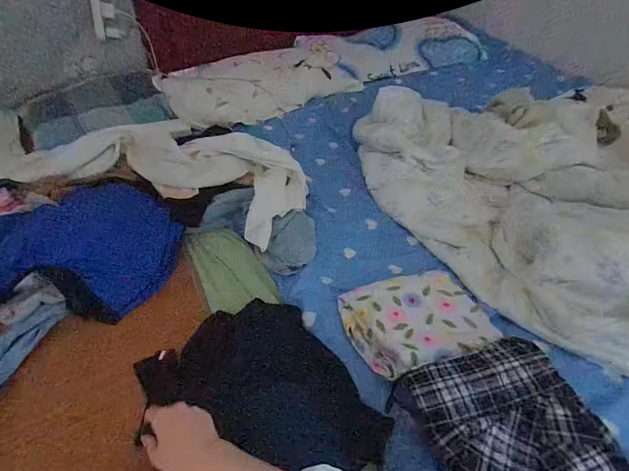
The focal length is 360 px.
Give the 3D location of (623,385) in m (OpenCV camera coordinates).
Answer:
(0.529, 0.261, 0.668)

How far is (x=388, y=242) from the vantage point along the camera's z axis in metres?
0.885

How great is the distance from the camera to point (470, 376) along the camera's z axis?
0.548m

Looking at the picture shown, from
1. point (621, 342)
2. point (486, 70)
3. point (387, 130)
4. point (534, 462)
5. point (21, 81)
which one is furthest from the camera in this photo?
point (486, 70)

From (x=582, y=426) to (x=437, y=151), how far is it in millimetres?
735

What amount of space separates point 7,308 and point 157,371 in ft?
1.272

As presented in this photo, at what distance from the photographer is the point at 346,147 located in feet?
3.799

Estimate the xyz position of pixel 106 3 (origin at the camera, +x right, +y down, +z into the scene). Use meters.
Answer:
(-0.779, -0.869, 1.262)

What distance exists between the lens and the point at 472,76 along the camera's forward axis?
62.01 inches

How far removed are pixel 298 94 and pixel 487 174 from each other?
2.509ft

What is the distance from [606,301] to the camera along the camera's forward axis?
2.115 ft

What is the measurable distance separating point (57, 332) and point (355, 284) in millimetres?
640

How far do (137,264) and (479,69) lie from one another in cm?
154.0

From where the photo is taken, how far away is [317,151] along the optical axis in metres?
1.151

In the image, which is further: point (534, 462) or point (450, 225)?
point (450, 225)

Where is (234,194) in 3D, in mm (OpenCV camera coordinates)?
(-212, -106, 911)

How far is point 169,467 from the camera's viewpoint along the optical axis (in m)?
0.373

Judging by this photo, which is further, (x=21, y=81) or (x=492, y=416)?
(x=21, y=81)

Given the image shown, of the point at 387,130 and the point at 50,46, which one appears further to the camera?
the point at 50,46

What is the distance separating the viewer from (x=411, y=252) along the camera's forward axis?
859 millimetres

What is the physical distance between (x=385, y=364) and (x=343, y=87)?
113.7 cm

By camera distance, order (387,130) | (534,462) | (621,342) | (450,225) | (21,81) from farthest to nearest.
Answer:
(21,81)
(387,130)
(450,225)
(621,342)
(534,462)

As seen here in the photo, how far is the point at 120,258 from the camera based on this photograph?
31.83 inches
